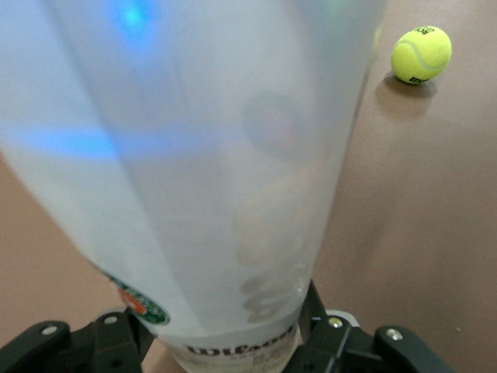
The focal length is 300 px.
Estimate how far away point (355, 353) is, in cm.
10.3
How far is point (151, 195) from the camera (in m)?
0.068
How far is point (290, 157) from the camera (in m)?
0.080
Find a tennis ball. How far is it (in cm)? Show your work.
Location: (422, 54)
Edges: (410, 32), (432, 77)
Apparent span = sqrt((432 - 410)^2 + (77 - 32)^2) = 50 px
Actual span ≈ 6.3 cm
Depth = focal length * actual span / apparent span = 300 * 6.3 / 50 = 37.8 cm
